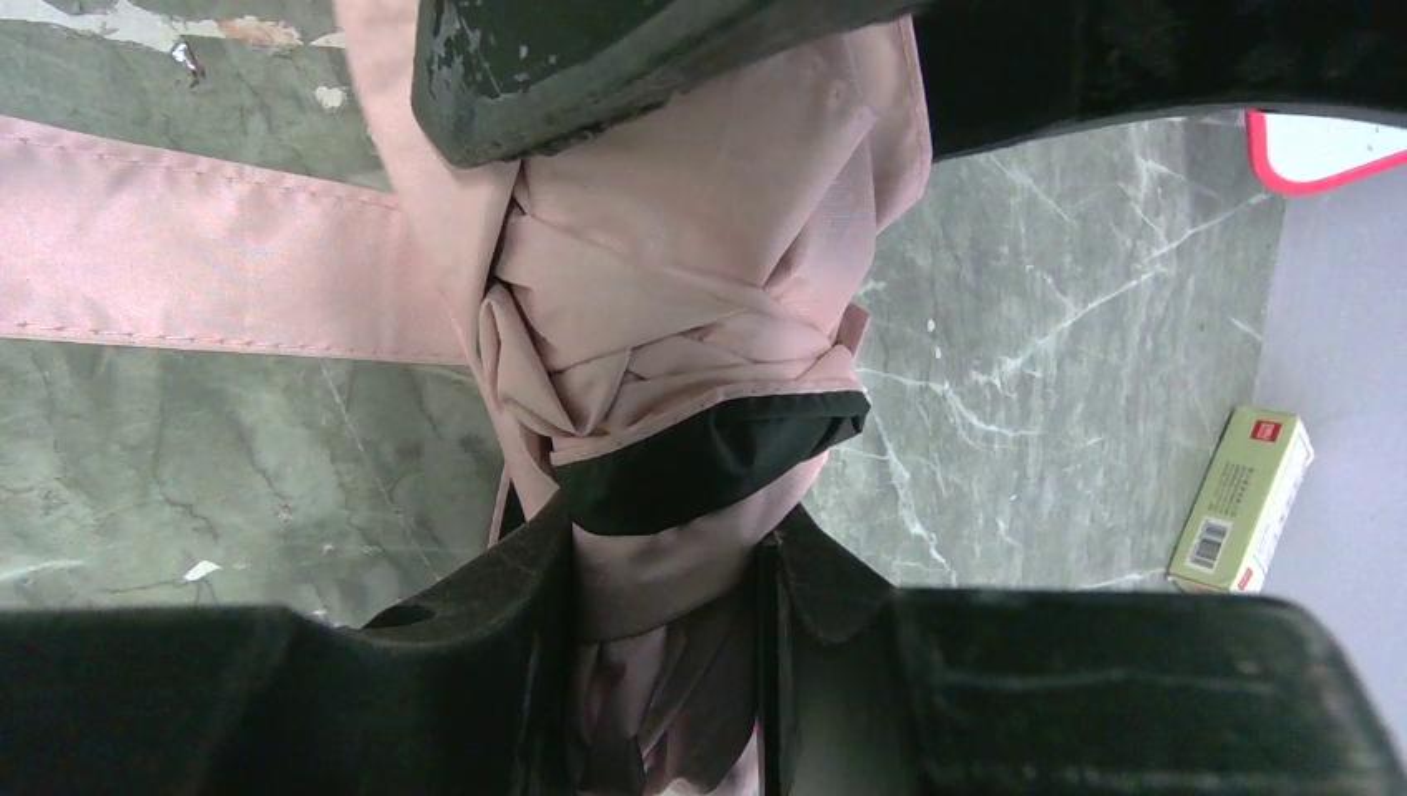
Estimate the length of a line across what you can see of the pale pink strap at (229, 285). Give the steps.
Real size ≈ 3.0 cm
Endpoints: (225, 351), (239, 164)
Size in pixels = √((239 − 225)² + (351 − 164)²) = 188 px
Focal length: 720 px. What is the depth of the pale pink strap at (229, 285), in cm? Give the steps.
Distance from the camera = focal length × real size / size in pixels = 720 × 3.0 / 188 = 11.5 cm
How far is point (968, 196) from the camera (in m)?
0.231
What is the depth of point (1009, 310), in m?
0.259
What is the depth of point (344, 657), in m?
0.040
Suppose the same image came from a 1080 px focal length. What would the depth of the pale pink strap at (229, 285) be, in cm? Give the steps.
Distance from the camera = focal length × real size / size in pixels = 1080 × 3.0 / 188 = 17.2 cm
